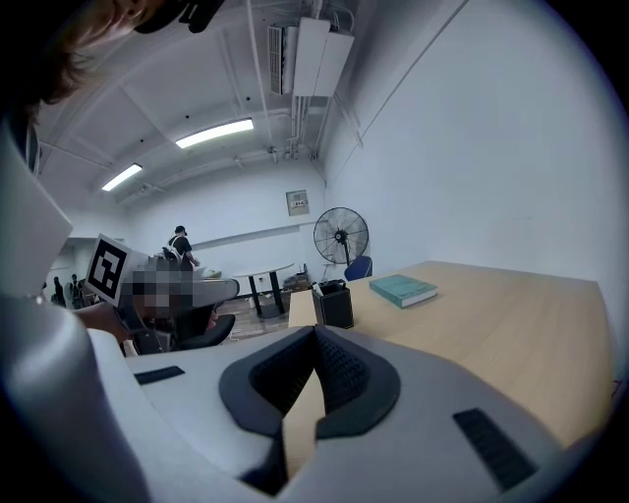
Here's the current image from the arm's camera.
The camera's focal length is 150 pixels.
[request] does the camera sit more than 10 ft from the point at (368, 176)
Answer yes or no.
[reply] No.
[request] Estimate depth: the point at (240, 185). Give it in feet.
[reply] 9.5 ft.
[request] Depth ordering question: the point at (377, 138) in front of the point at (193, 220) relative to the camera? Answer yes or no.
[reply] Yes.
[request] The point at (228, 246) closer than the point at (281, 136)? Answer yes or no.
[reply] No.
